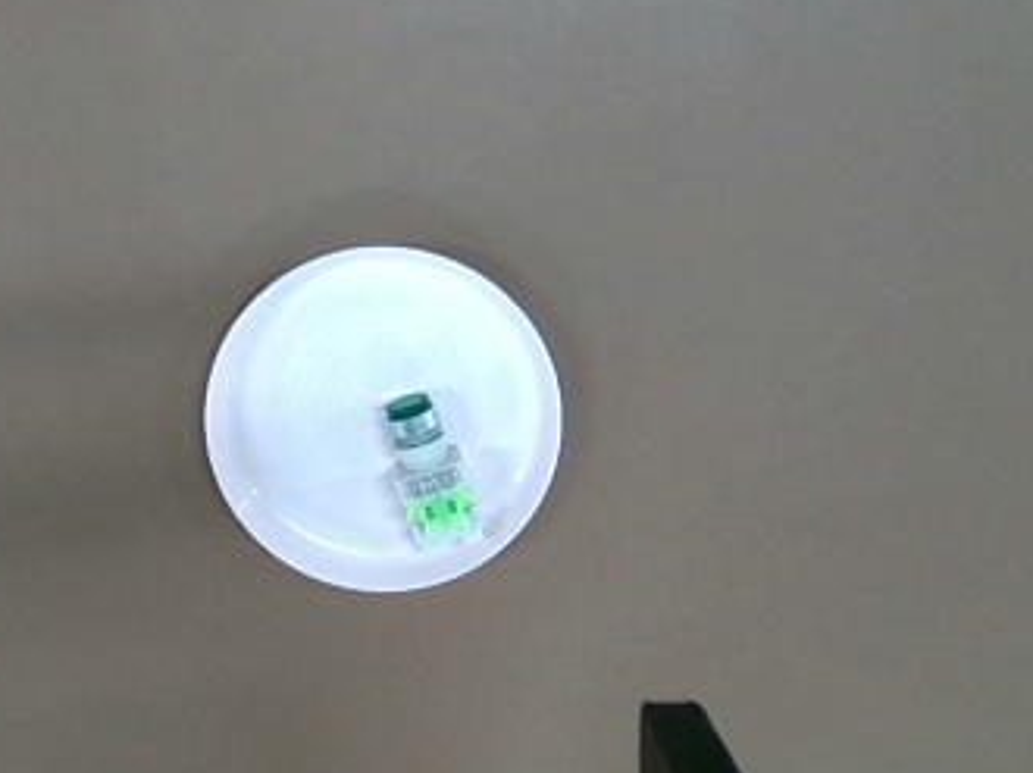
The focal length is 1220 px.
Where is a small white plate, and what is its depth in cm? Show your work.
Pixel: (367, 327)
Edge pixels: (205, 419), (561, 419)
Size in the image = 561 - 205 = 356 px
Actual size: about 18.5 cm
Distance = focal length * actual size / size in the image = 1220 * 18.5 / 356 = 63.4 cm
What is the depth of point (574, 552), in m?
0.653
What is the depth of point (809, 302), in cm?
62.6
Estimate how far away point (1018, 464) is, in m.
0.637
